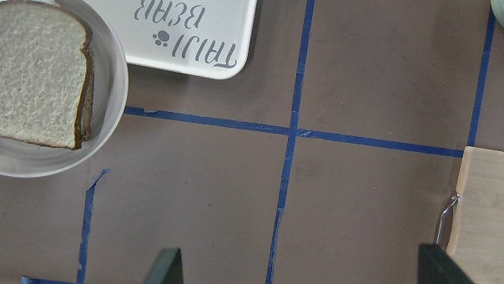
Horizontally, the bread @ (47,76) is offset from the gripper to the left.
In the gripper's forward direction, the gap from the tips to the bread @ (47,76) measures nineteen centimetres.
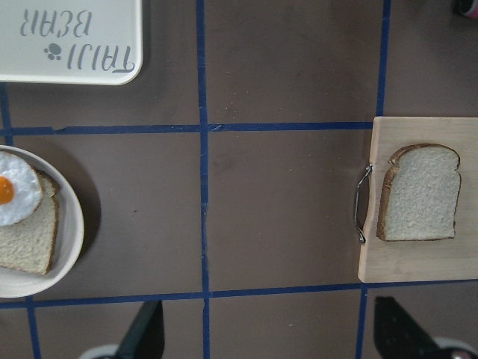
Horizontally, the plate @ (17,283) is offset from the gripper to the left.
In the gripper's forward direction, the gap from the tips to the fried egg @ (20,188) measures twenty-six centimetres.
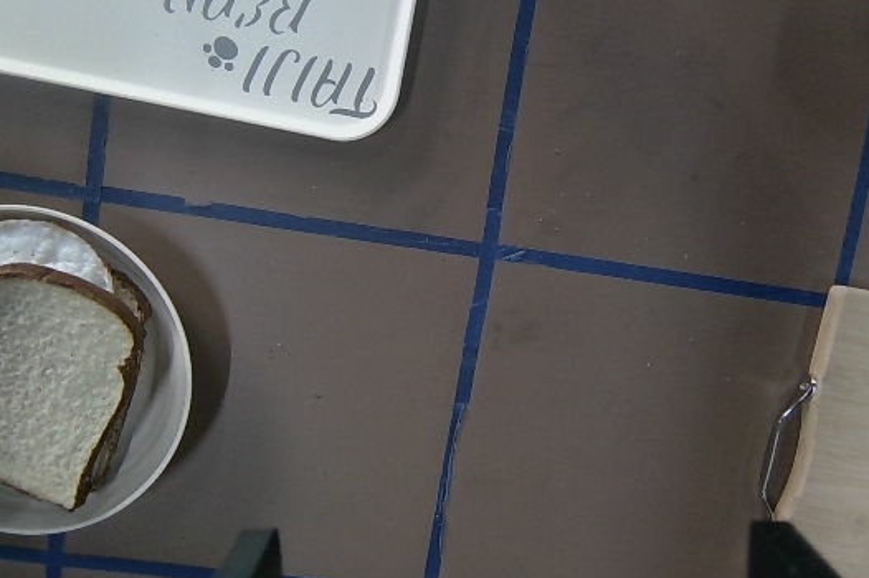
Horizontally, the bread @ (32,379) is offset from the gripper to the left.
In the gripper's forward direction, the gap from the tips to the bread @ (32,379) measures twenty-eight centimetres.
